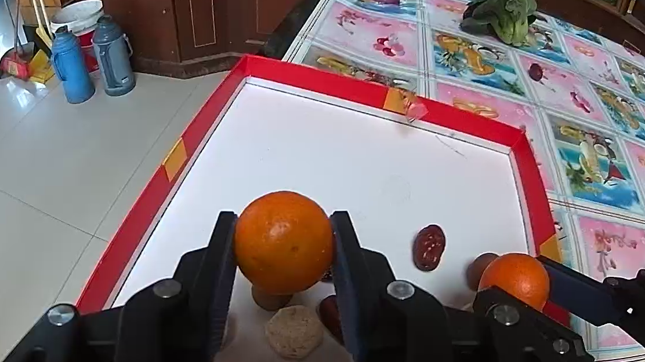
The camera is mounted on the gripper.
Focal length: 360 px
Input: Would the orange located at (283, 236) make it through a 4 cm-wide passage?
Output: Yes.
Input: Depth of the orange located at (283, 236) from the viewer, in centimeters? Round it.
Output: 10
